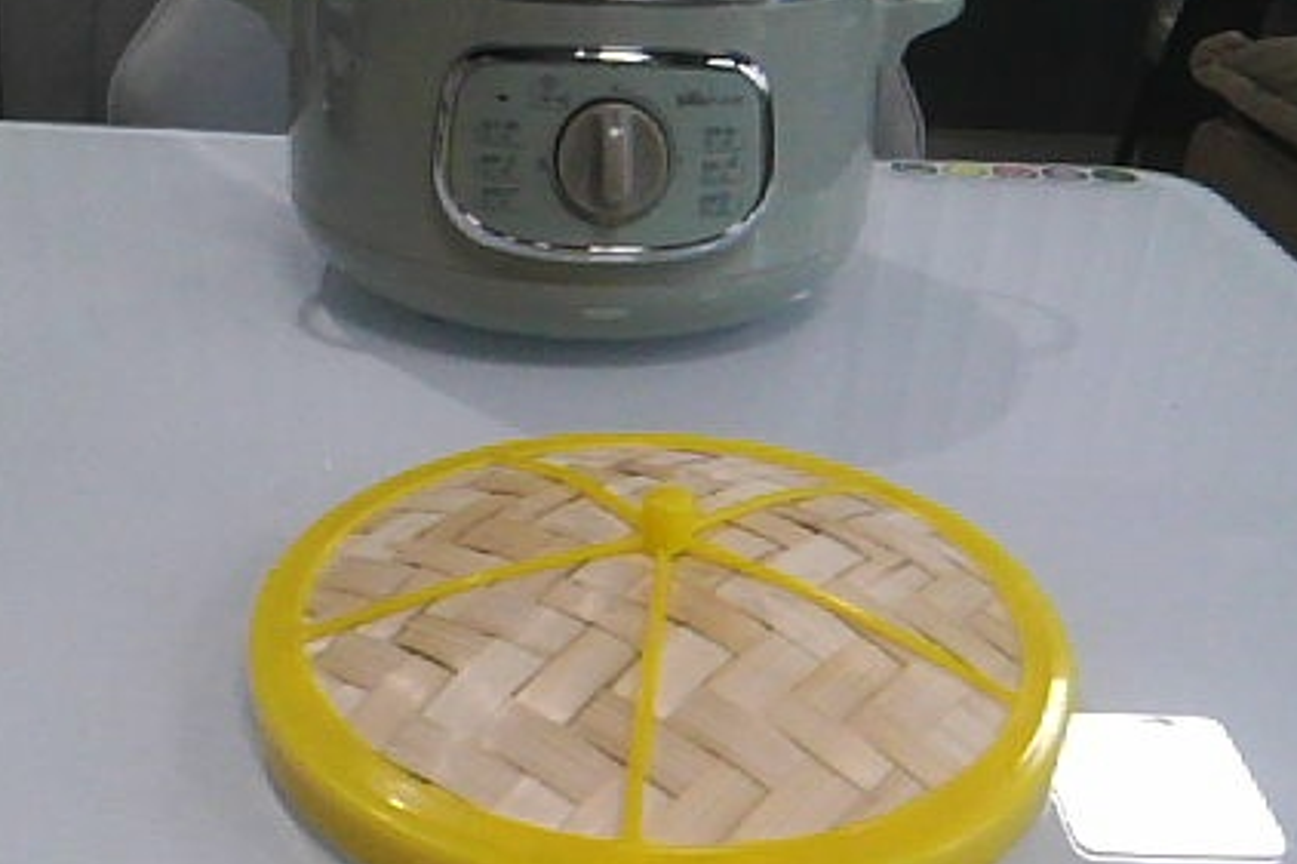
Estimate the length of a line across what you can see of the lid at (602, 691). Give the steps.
Physical span ≈ 20.9 cm
Endpoints: (258, 712), (1071, 664)
Apparent span = √((1071 − 258)² + (712 − 664)²) = 814 px
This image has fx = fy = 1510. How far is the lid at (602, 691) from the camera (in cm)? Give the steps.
Distance = focal length × physical span ÷ apparent span = 1510 × 20.9 ÷ 814 = 38.8 cm
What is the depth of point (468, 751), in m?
0.347
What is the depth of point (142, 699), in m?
0.397
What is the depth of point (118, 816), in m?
0.359
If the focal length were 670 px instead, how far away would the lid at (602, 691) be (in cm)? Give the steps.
Distance = focal length × physical span ÷ apparent span = 670 × 20.9 ÷ 814 = 17.2 cm
